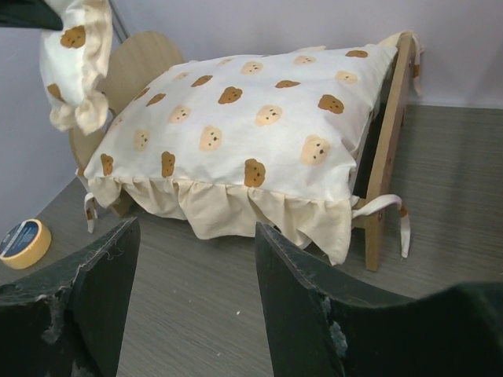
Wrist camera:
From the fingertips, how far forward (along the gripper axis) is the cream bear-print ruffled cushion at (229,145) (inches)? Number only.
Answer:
10.0
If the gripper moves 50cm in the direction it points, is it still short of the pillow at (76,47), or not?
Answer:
no
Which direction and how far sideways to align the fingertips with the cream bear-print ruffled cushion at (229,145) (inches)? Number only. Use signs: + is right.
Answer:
1.5
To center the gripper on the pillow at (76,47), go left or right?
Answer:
left
